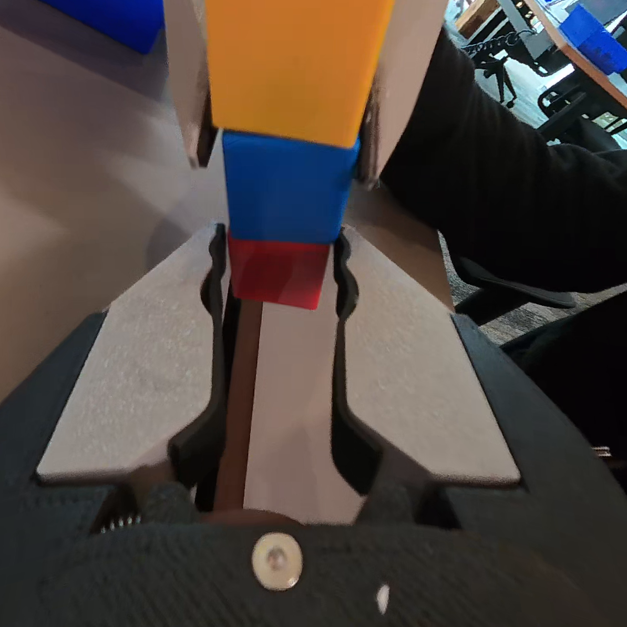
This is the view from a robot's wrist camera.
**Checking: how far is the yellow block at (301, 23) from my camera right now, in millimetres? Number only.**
67

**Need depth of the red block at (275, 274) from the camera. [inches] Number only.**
5.3

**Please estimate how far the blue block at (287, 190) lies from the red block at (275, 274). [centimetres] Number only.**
3.6

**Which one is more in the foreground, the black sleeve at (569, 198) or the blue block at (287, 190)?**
blue block

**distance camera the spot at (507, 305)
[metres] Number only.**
0.630

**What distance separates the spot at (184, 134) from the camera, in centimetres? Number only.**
9.1

